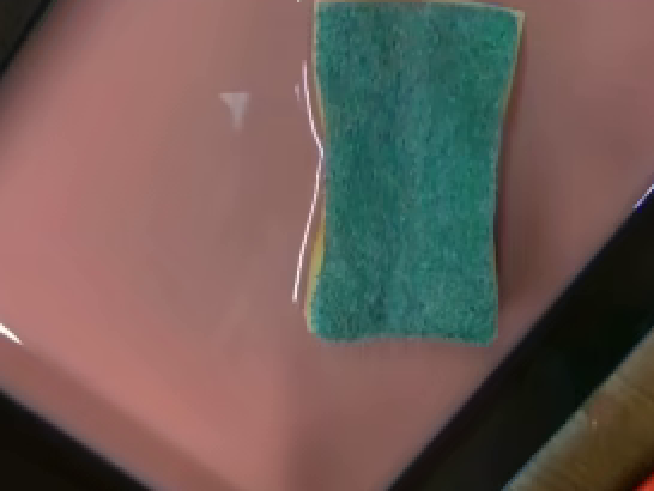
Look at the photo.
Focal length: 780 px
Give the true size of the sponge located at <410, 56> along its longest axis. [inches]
3.5 inches.

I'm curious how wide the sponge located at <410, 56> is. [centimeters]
4.5 centimeters.

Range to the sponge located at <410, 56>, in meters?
0.199 meters.

